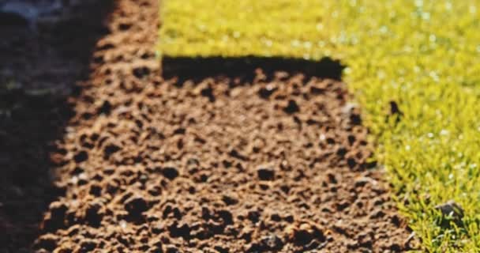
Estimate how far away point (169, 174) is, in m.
4.297
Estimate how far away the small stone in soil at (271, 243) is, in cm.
370.1
